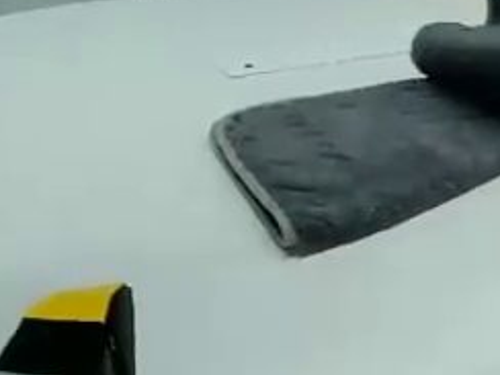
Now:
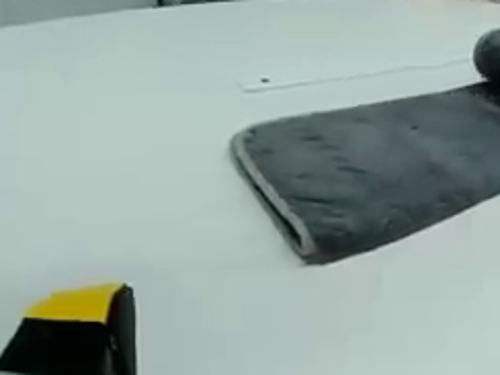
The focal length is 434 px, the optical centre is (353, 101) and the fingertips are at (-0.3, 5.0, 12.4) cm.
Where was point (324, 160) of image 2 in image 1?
[308, 147]
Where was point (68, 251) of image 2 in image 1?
[52, 241]
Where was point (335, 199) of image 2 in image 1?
[318, 187]
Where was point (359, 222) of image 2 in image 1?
[343, 211]
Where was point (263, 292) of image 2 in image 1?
[248, 283]
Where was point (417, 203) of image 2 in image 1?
[405, 191]
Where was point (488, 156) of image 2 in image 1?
[479, 141]
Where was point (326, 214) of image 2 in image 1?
[309, 203]
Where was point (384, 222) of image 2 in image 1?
[370, 211]
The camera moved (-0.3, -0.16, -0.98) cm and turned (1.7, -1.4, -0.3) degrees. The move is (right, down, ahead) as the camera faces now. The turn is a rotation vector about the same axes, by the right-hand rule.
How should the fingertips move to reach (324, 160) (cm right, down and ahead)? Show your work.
In image 1: (308, 147)
Lens distortion: small
Without the rotation = (308, 147) rotated by (-1.7, 1.4, 0.3) degrees = (318, 160)
Parallax in x = 318 - 324 = -6 px, too small to triangulate
Depth by eye ~ 33.4 cm
Right of the camera = (x - centre x) * depth / focal length = (324 - 353) * 33.4 / 434 = -2.2 cm
Down from the camera = (y - centre y) * depth / focal length = (160 - 101) * 33.4 / 434 = 4.5 cm
Offset = (right, down, depth) - fingertips = (-2.2, 4.5, 33.4) - (-0.3, 5.0, 12.4) = (-1.9, -0.5, 21.0) cm
Between the fingers? no
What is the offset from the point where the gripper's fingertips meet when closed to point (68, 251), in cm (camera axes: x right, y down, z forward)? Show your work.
In image 1: (52, 241)
Lens distortion: too large to triangulate
Depth by eye ~ 21.3 cm
Right of the camera ~ -17.5 cm
Down from the camera ~ 9.2 cm
Offset = (right, down, depth) - fingertips = (-17.5, 9.2, 21.3) - (-0.3, 5.0, 12.4) = (-17.2, 4.2, 8.9) cm
Between the fingers? no
